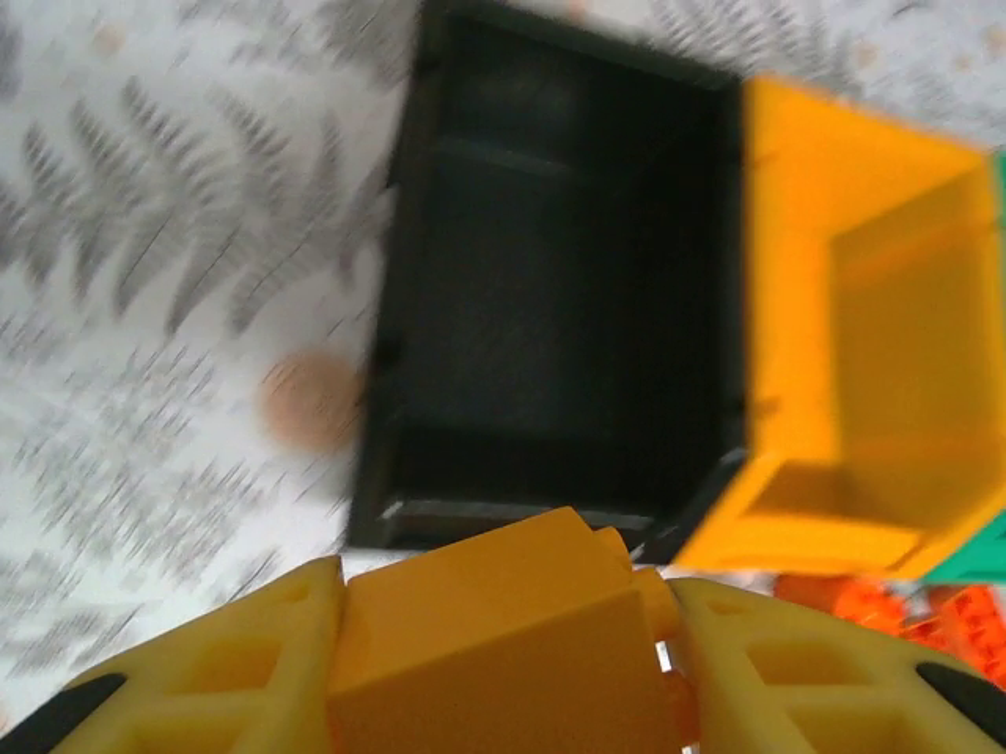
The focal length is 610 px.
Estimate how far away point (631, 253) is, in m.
0.271
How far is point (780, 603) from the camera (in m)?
0.077
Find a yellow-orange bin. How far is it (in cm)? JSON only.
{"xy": [874, 470], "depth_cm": 27.8}
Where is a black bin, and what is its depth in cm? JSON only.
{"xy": [557, 354], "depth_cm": 26.1}
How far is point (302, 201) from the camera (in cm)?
24.3
